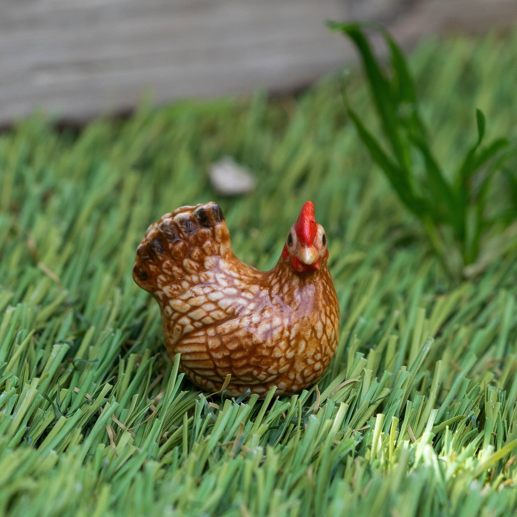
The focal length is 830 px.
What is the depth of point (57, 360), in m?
0.16
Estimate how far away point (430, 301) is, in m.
0.19
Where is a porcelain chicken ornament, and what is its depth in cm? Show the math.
Pixel: (241, 303)
Endpoints: (142, 240), (330, 359)
Size in the image = √((330 - 142)² + (359 - 240)²) = 222 px
Real size ≈ 4.1 cm
Distance = focal length × real size / size in the image = 830 × 4.1 / 222 = 15.3 cm
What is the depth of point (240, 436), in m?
0.15
